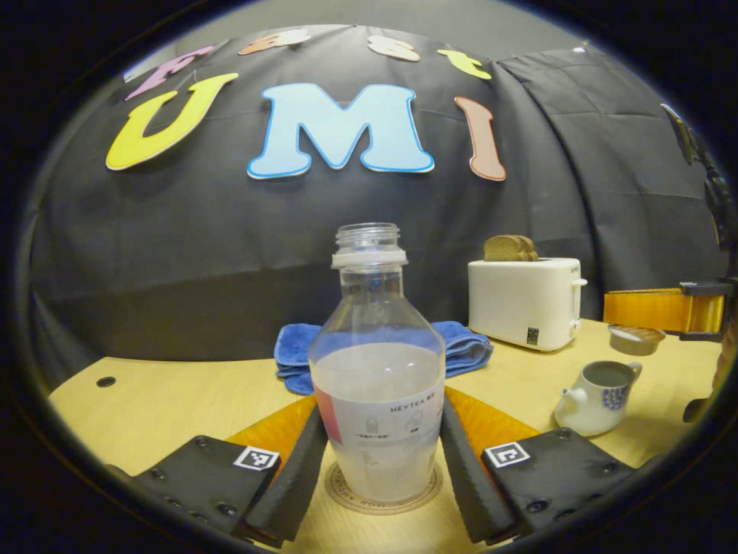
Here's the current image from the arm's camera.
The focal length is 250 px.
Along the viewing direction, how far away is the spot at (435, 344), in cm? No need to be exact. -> The camera is 10 cm from the spot at (435, 344).
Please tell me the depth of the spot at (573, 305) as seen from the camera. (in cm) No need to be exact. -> 32 cm.
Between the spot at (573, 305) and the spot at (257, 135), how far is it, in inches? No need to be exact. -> approx 29 in
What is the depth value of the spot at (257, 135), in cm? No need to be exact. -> It's about 40 cm away.
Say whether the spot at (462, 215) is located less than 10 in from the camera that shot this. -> No.
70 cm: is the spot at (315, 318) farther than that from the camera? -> No.
